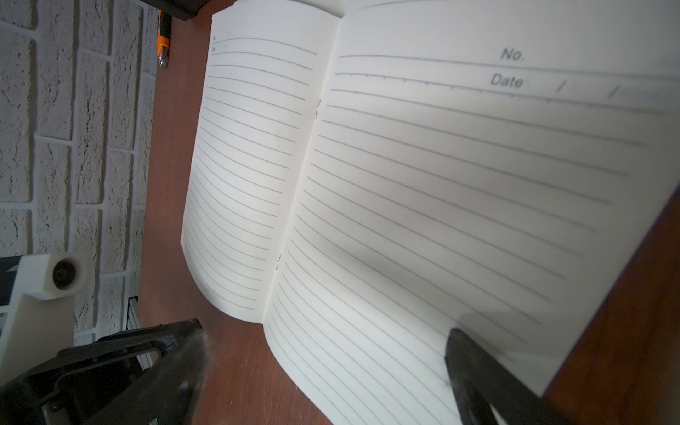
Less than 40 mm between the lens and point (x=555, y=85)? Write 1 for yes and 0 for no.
0
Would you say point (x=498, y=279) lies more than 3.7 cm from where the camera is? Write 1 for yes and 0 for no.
1
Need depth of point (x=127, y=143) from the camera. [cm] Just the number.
49.4
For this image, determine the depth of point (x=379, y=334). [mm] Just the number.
117
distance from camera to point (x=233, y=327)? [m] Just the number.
0.219
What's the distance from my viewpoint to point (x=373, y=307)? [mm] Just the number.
120
